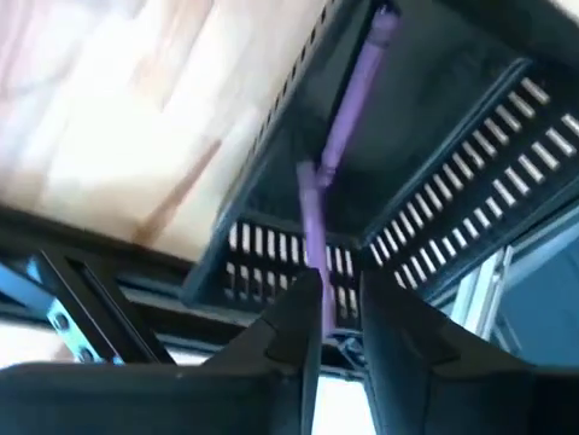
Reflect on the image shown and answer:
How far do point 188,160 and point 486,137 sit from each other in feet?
0.437

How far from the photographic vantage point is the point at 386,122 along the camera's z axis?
172mm

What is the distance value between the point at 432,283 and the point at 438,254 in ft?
0.048

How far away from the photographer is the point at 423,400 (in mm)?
62

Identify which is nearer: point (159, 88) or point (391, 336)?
point (391, 336)

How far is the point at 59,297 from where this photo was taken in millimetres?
173

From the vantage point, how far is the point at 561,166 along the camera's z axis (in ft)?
0.466

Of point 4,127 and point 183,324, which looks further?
point 183,324

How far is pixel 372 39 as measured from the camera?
0.141m

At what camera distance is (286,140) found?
0.173 metres

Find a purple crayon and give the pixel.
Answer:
[315, 259]

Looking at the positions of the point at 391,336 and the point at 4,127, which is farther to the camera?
the point at 4,127

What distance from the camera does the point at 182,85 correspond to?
15.3cm

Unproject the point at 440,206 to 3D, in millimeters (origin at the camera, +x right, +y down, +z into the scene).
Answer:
(73, -6, 186)

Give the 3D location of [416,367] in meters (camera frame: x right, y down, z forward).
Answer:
(0.021, 0.025, 0.064)

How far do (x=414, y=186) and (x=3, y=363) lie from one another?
0.999ft

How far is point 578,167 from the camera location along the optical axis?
0.448 feet

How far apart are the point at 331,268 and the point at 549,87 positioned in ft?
0.426
